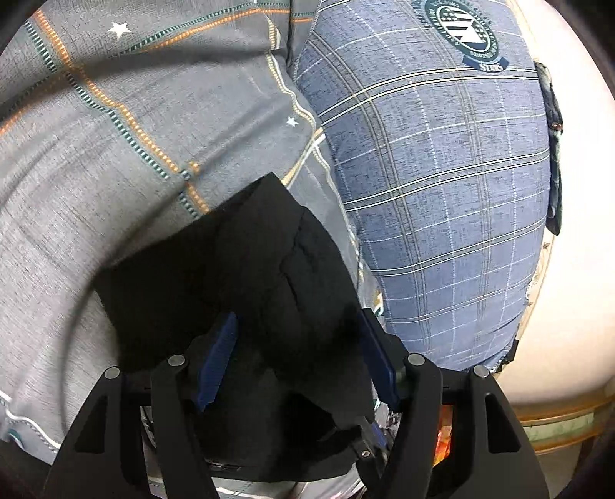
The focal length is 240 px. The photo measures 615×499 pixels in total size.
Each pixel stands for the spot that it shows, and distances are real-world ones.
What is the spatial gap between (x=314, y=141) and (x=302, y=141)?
1.37 inches

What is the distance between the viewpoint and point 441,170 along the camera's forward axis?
29.6 cm

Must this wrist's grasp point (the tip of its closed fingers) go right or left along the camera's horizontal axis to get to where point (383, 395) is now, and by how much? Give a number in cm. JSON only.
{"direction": "right", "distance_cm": 3.2}

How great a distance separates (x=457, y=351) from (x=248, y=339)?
0.69m

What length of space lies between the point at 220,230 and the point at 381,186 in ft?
0.90

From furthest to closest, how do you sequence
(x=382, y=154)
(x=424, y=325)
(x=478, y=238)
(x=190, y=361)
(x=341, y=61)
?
(x=424, y=325), (x=478, y=238), (x=382, y=154), (x=341, y=61), (x=190, y=361)

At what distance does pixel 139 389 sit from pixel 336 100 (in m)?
0.36

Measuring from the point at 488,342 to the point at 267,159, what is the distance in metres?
0.77

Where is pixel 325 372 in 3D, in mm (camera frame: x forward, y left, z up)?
(121, -16, -68)

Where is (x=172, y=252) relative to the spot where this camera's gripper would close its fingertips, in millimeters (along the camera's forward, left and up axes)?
(2, 76, 34)

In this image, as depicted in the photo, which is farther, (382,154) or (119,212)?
(382,154)

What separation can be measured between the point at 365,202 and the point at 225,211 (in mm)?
262

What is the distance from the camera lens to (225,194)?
0.547ft

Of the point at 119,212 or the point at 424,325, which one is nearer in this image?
the point at 119,212

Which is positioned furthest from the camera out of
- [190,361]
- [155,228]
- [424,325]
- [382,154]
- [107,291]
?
[424,325]

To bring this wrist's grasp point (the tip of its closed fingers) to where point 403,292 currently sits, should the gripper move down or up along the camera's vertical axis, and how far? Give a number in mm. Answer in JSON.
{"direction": "down", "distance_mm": 50}

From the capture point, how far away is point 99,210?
0.305 ft

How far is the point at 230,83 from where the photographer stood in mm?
169

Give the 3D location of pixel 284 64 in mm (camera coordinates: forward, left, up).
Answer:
(238, 16, 244)

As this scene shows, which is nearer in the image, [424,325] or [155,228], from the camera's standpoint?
[155,228]

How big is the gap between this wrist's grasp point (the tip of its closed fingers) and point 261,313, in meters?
0.02

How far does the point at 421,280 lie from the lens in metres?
0.42

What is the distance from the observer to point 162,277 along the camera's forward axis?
12.6 cm

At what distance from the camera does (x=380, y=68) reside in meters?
0.23

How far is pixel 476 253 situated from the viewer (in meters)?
0.36

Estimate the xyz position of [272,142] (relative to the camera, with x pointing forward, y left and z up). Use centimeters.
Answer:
(21.2, 2.3, 10.6)

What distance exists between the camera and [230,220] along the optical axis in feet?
0.50
